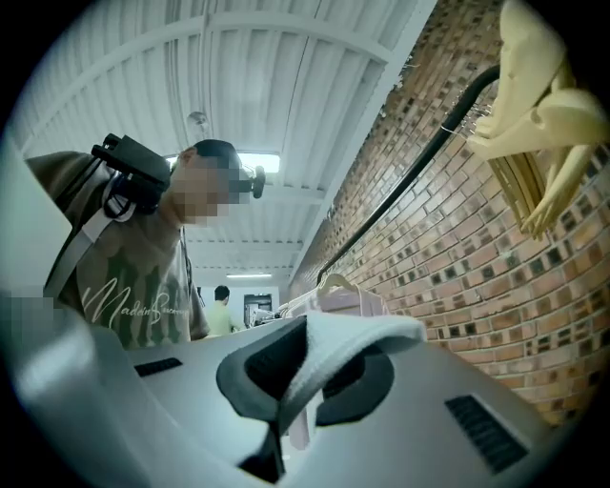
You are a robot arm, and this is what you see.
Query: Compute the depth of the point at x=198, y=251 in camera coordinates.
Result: Approximately 2.823 m
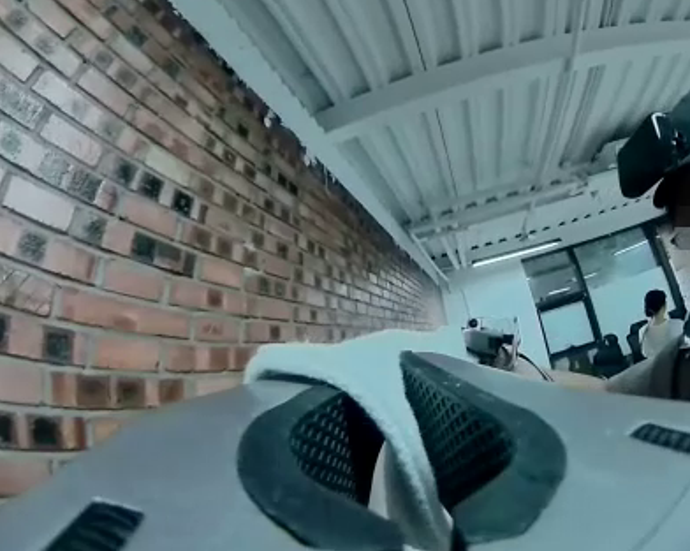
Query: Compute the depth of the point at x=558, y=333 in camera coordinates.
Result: Approximately 3.360 m
